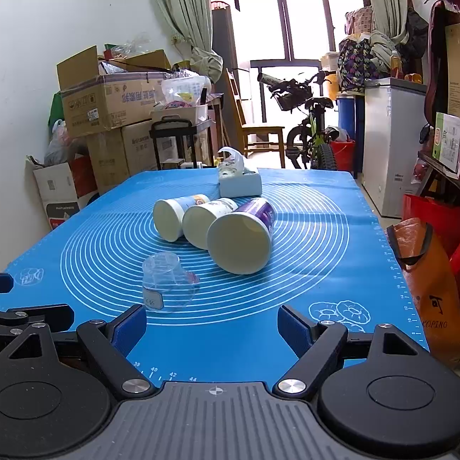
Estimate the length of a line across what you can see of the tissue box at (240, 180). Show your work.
Physical size ≈ 8.8 cm
Opposite edges: (219, 183), (261, 179)
Size in the image = sqrt((261 - 219)^2 + (183 - 179)^2) = 42 px
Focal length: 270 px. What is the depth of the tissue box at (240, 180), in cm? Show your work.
Depth = focal length * physical size / size in the image = 270 * 8.8 / 42 = 56.6 cm
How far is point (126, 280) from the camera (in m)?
0.345
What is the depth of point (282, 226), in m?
0.429
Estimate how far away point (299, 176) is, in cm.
65.1
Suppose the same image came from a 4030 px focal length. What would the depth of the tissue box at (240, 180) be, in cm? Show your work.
Depth = focal length * physical size / size in the image = 4030 * 8.8 / 42 = 844.4 cm
